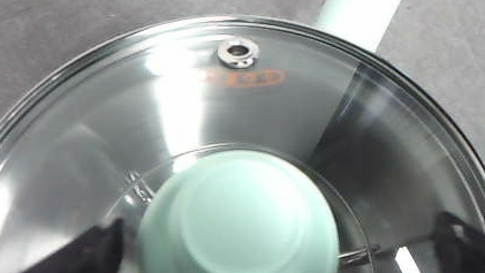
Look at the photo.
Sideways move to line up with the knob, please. Approximately 0.9 cm to the left.
